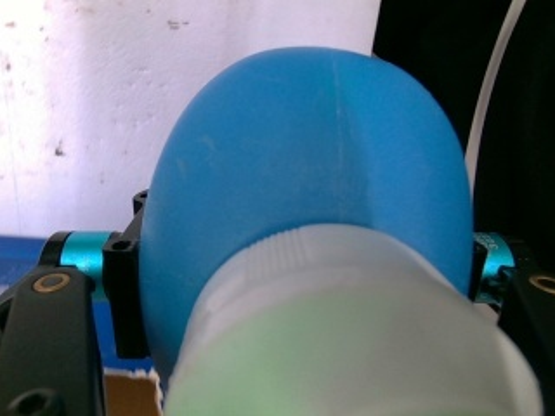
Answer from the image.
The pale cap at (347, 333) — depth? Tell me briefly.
Close to 0.054 m.
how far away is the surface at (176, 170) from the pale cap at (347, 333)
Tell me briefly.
About 0.054 m, straight-line.
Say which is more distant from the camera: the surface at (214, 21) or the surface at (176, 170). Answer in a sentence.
My answer is the surface at (214, 21).
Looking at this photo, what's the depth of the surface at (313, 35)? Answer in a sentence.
It's about 0.307 m away.
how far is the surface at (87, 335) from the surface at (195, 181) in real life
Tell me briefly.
Close to 0.038 m.
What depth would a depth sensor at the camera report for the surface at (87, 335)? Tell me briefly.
Depth: 0.067 m.
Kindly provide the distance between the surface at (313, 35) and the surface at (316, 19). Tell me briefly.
Looks like 0.012 m.
